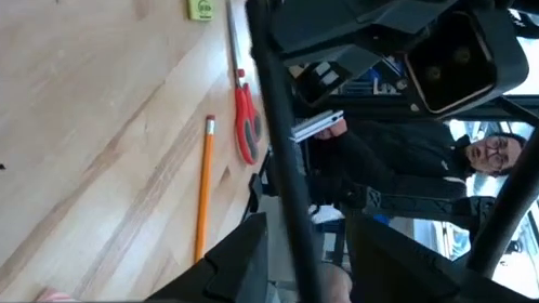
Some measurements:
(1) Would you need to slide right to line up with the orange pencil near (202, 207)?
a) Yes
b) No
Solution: b
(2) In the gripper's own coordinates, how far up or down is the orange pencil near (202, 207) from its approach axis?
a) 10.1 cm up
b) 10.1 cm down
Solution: b
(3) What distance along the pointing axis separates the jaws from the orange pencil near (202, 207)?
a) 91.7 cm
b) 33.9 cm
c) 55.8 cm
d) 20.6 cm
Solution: d
